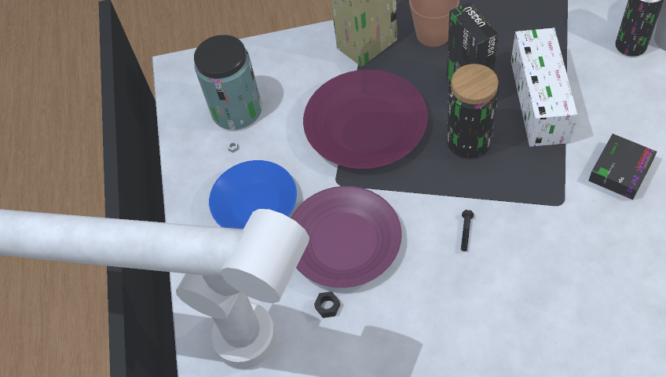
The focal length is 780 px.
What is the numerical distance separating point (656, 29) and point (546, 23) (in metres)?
0.18

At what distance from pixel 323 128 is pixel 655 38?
23.52 inches

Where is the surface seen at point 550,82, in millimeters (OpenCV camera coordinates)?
(344, -168, 1232)

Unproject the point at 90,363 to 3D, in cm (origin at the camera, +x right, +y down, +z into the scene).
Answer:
(-63.2, 45.6, 204.0)

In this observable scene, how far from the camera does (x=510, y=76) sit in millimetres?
1343

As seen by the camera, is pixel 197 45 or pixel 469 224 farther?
pixel 197 45

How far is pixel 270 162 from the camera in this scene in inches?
49.73

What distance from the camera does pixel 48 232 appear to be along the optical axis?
87.0 cm

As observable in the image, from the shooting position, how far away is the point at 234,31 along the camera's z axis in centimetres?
264.0

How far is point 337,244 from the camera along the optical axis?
3.915 ft

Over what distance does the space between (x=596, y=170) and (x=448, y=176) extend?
0.22 meters

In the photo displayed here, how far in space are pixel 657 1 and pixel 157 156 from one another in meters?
0.90

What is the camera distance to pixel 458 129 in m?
1.20

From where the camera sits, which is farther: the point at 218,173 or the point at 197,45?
the point at 197,45

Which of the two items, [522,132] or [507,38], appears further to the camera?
[507,38]

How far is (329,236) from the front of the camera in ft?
3.95

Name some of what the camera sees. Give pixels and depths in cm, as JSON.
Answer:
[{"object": "bolt", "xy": [466, 229], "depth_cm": 117.8}, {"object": "jar", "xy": [228, 82], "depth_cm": 122.9}, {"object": "box", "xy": [543, 87], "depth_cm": 122.8}]

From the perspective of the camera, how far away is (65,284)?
2.17 m
